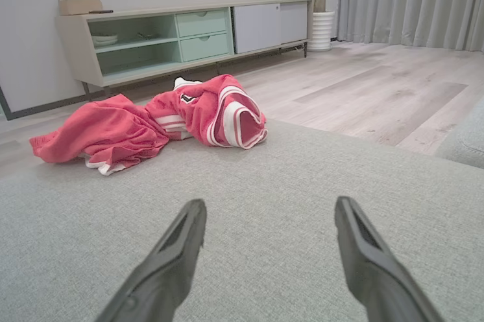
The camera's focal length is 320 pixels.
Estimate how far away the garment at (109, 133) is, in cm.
41.4
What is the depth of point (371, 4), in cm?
353.2
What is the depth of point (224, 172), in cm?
36.4
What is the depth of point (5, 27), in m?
1.67
